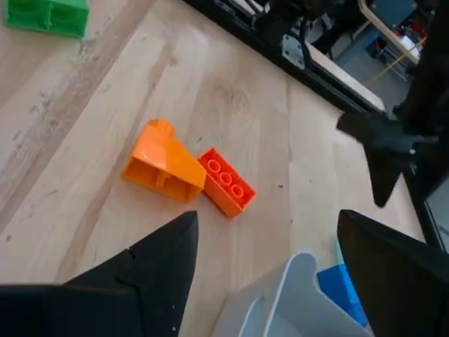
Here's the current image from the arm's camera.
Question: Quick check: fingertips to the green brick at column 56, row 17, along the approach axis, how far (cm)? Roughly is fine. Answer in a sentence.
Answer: Along the tool axis, the green brick at column 56, row 17 sits beyond the tool tip by 21 centimetres.

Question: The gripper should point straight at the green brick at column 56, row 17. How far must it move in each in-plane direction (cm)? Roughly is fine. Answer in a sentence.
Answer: The in-plane displacement between the gripper axis and the green brick at column 56, row 17 amounts to 18 centimetres left and 9 centimetres up.

